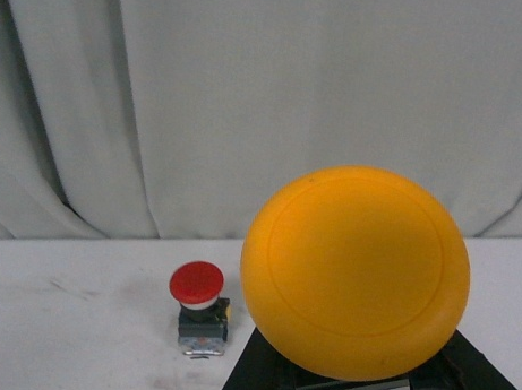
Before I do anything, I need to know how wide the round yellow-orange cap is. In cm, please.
It's about 3.7 centimetres across.

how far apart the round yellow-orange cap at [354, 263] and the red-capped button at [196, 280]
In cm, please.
26.0 centimetres or so.

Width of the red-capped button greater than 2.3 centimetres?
Yes.

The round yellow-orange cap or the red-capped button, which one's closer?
the round yellow-orange cap

